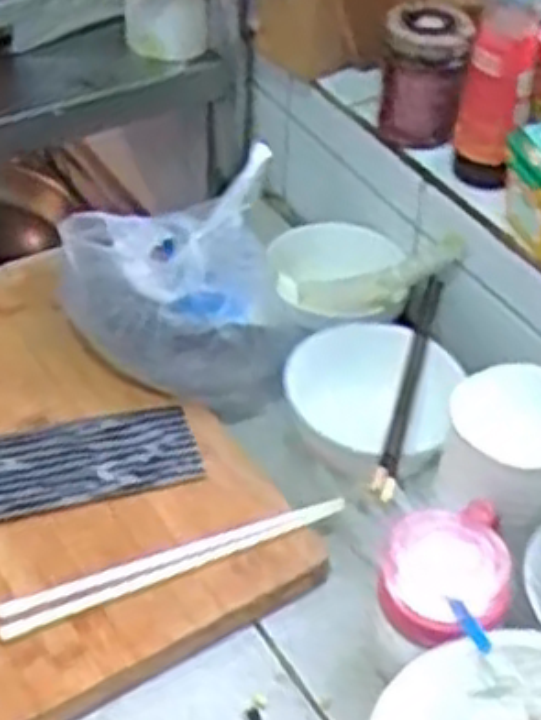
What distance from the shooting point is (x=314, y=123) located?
1.054m

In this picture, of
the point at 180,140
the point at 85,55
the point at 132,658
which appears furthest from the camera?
the point at 180,140

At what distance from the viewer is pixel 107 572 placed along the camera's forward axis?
2.545 feet

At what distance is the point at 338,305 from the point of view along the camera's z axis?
942 mm

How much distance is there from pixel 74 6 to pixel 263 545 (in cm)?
51.9

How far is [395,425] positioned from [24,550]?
262mm

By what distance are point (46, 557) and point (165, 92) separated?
453 millimetres

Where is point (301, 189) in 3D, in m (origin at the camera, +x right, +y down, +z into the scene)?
(0.029, -0.159, 1.094)

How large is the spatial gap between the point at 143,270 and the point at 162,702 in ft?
0.964

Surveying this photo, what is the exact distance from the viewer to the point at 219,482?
0.838 meters

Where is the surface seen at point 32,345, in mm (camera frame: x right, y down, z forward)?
(-186, -12, 934)

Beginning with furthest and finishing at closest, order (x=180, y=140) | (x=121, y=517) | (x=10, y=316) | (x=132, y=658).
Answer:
(x=180, y=140) → (x=10, y=316) → (x=121, y=517) → (x=132, y=658)

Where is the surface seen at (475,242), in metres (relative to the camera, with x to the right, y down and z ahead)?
(0.157, -0.089, 0.888)

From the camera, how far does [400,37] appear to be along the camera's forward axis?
89.2cm

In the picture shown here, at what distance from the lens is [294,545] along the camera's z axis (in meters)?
0.792

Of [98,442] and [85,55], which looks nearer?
[98,442]

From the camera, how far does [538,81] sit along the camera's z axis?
2.824 feet

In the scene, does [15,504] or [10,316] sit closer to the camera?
[15,504]

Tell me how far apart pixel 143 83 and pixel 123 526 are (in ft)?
1.326

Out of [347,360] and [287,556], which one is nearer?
[287,556]

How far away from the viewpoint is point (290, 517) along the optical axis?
80.4 cm

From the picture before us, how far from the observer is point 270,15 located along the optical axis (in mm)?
981

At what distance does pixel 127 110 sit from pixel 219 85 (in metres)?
0.093
